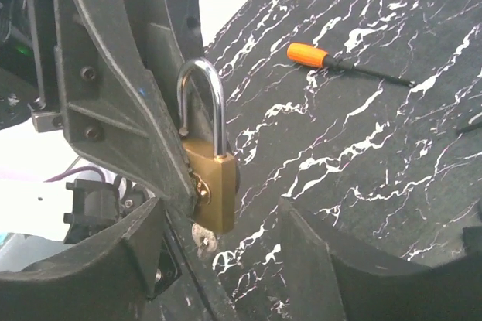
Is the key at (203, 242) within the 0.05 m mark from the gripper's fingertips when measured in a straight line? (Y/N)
Y
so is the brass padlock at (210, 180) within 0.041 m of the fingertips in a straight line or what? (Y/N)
Y
